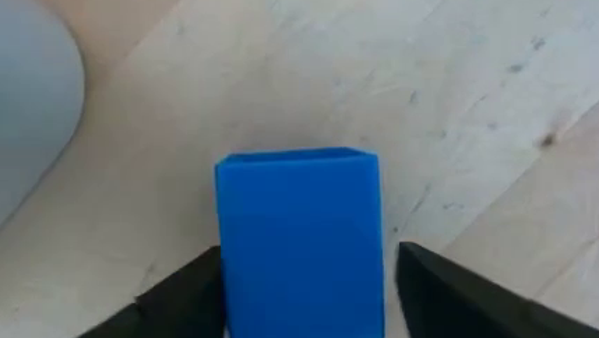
Operator: Distance between the blue brick @ (299, 252) and the spot at pixel (39, 226) please
Reply in plain English.
Robot: About 2.8 inches.
Operator: 7.9 inches — is the blue brick @ (299, 252) closer than that to the camera?
Robot: yes
Operator: Please report the distance between the lens and the spot at pixel (39, 226). Reply in plain English.
Robot: It's about 4.4 inches away.
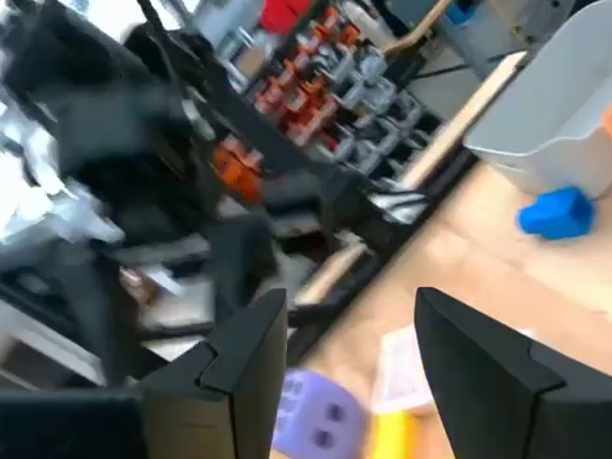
Operator: Distance between the blue brick @ (556, 213) and the spot at pixel (252, 351) please
Reply in plain English.
Robot: About 14.6 inches.
Operator: 30 inches — is the spot at pixel (332, 136) closer than that to the camera?
Robot: no
Operator: Please report the distance between the lens and the spot at pixel (599, 214). Reply in plain English.
Robot: It's about 14.4 inches away.
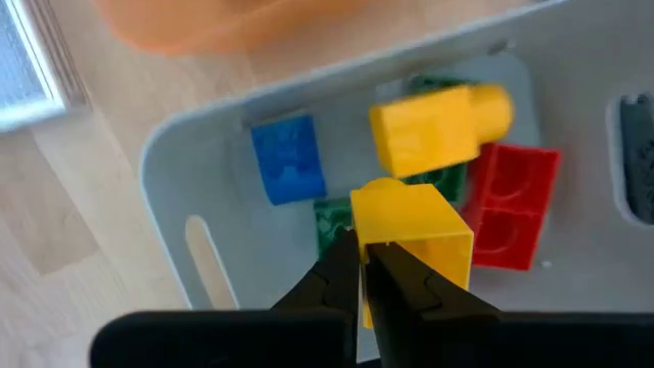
Operator: Distance between the yellow brick @ (414, 237) and the spot at pixel (532, 176) please
Reply in plain English.
Robot: About 4.1 inches.
Operator: 10 inches — is the spot at pixel (285, 59) closer than that to the camera?
Robot: yes
Operator: Please report the distance between the lens and the yellow brick @ (414, 237). Reply in plain English.
Robot: It's about 3.8 inches away.
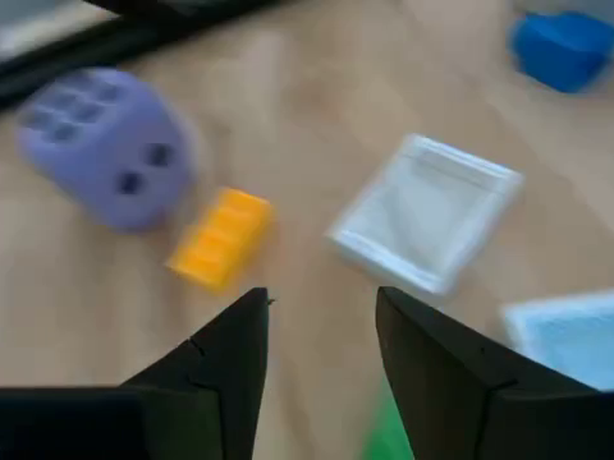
Operator: Distance between the die @ (115, 142) and the yellow brick @ (219, 237) please
Reply in plain English.
Robot: About 3.3 inches.
Operator: 5 inches — is the spot at pixel (528, 132) closer than that to the camera?
Robot: no
Operator: Please report the distance between the lens and the die @ (115, 142). Reply in plain English.
Robot: It's about 9.4 inches away.
